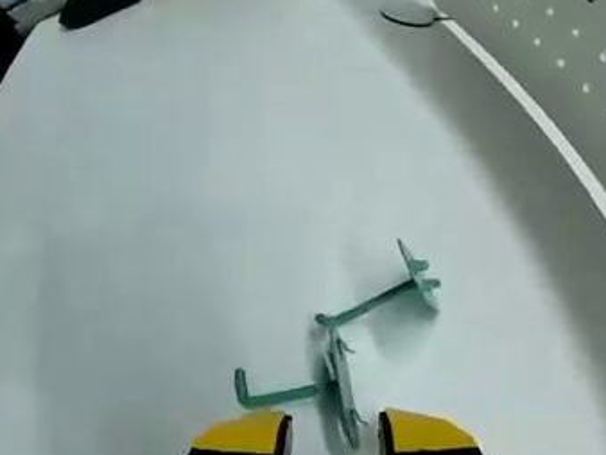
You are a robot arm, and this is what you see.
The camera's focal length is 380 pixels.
the spot at (540,253) depth	6.4 inches
the spot at (230,231) depth	6.7 inches
the spot at (524,420) depth	4.7 inches
the spot at (203,276) depth	6.2 inches
